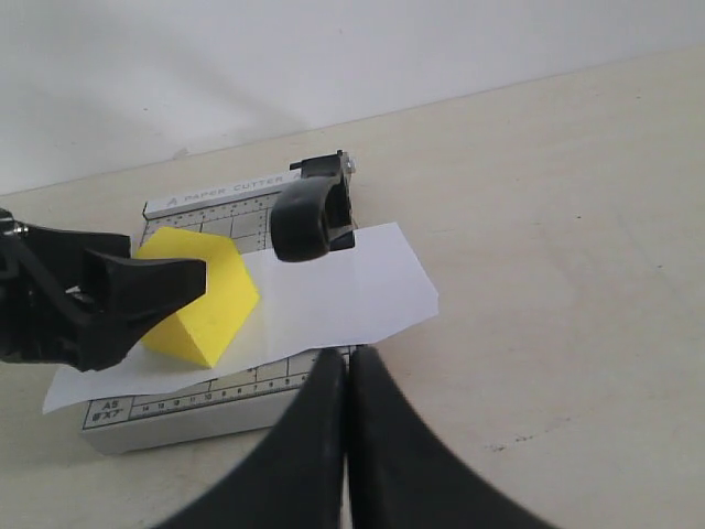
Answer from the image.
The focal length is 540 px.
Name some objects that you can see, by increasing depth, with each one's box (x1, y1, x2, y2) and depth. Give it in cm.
gray paper cutter: [82, 171, 318, 454]; 33.1 cm
white paper sheet: [43, 224, 438, 413]; 37.0 cm

